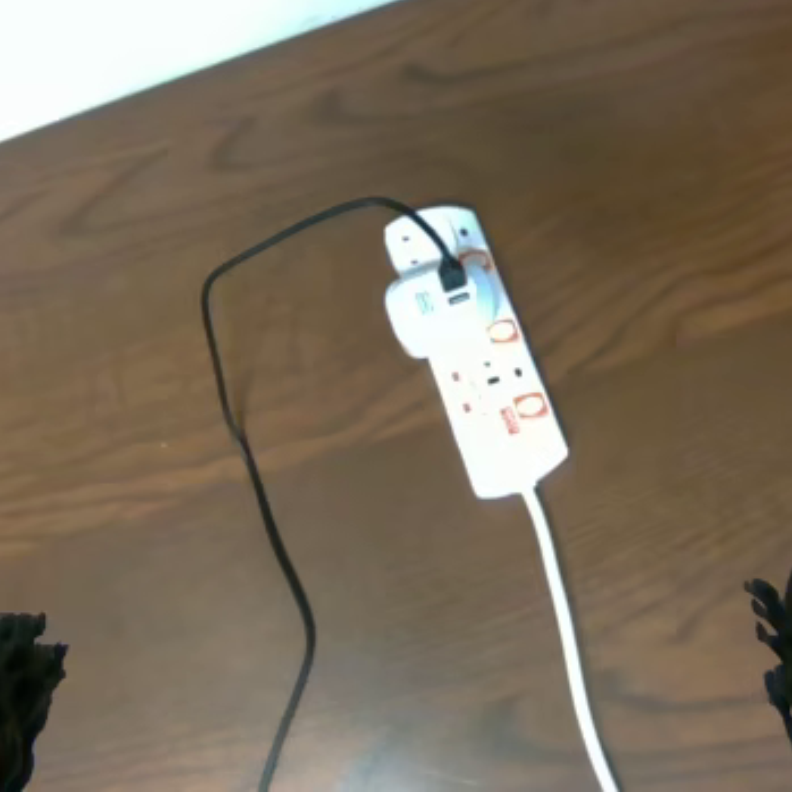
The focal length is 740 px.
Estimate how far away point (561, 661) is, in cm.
45.4
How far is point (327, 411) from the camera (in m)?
0.520
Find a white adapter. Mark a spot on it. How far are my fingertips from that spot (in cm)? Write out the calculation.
Where the fingertips would meet: at (377, 650), depth ≈ 9.5 cm
White adapter: at (459, 325), depth ≈ 46.6 cm
Ahead = object depth - fingertip depth = 46.6 - 9.5 = 37.1 cm
Right of the fingertips ≈ 5.1 cm
Down from the fingertips ≈ -6.9 cm
Straight-line distance = √(ahead² + right² + down²) = √(37.1² + 5.1² + (-6.9)²) = 38.1 cm
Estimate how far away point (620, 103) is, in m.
0.549
